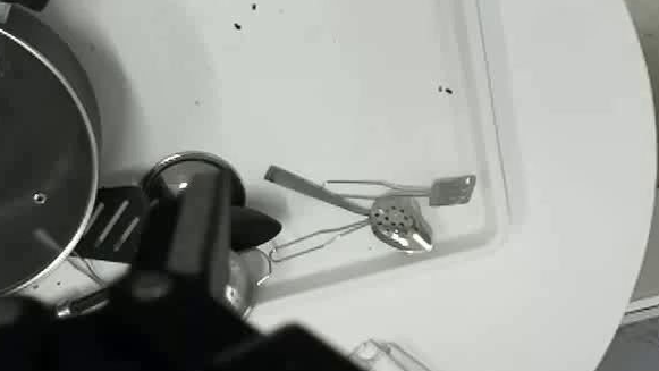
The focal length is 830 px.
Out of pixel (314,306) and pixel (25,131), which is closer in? pixel (25,131)
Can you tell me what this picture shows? A black-and-white view looking down at a pale, rounded surface with kitchen utensils, a large round piece of cookware at the left, and a dark, blurry gripper in the foreground.
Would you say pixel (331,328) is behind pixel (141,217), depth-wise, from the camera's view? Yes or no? yes
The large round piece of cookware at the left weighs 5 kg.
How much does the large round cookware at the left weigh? The large round cookware weighs 5 kg.
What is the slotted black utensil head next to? It is next to the large round piece of cookware at the left edge.
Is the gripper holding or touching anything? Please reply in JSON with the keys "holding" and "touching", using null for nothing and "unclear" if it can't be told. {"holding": "unclear", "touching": "unclear"}
